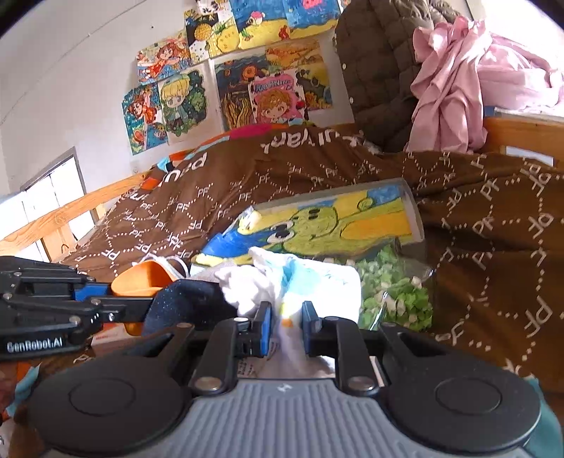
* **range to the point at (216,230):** 61 cm
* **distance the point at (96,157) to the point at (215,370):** 175 cm
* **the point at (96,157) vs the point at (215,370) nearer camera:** the point at (215,370)
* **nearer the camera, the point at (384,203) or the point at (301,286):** the point at (301,286)
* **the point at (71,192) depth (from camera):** 129 cm
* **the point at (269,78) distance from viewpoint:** 105 cm
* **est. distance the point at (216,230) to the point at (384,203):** 38 cm
